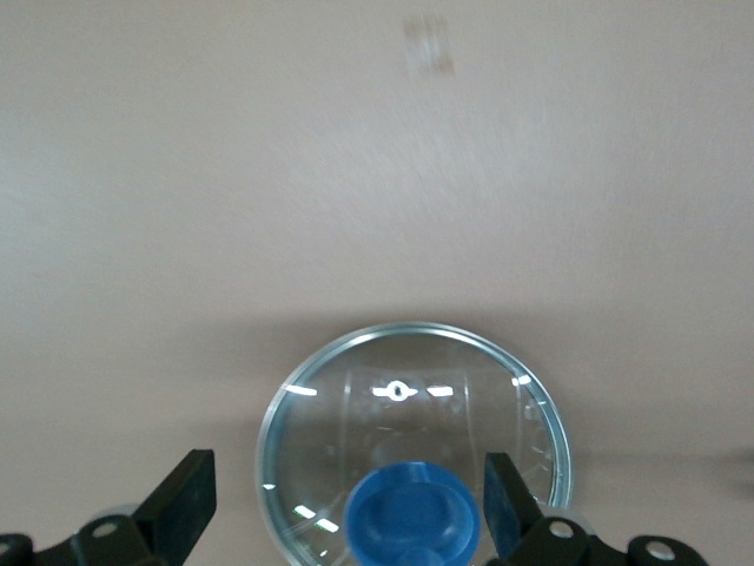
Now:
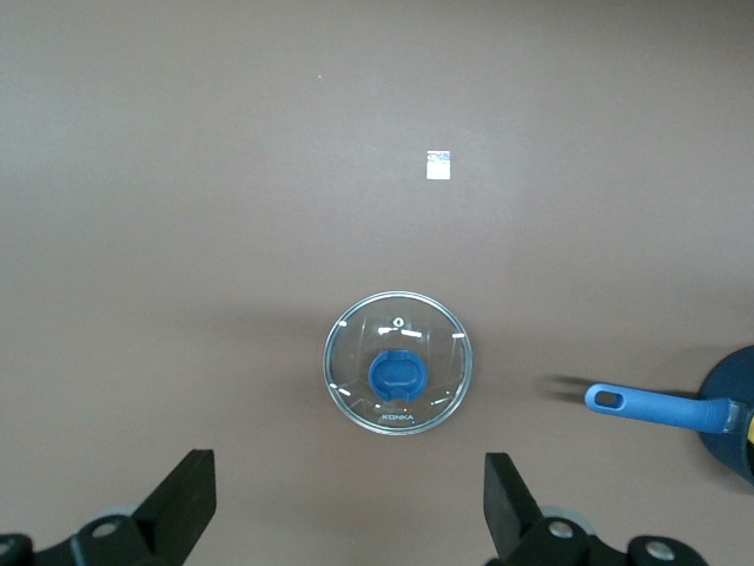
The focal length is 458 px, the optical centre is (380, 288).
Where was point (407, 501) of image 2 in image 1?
out of view
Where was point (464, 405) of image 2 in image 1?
hidden
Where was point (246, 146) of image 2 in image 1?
[26, 76]
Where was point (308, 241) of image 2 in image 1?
[184, 250]
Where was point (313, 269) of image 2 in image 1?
[206, 306]
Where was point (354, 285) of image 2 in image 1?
[293, 328]
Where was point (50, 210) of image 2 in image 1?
out of view
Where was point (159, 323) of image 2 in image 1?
out of view
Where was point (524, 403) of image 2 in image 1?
[698, 524]
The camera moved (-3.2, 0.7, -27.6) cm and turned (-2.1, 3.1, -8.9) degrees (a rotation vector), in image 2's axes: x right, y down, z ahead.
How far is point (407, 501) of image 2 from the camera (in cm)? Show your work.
Match in image 1: out of view, so can't triangulate
Depth by eye ~ 55.2 cm
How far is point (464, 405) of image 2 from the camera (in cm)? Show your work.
Match in image 1: hidden, so can't triangulate
Depth by eye ~ 53.5 cm
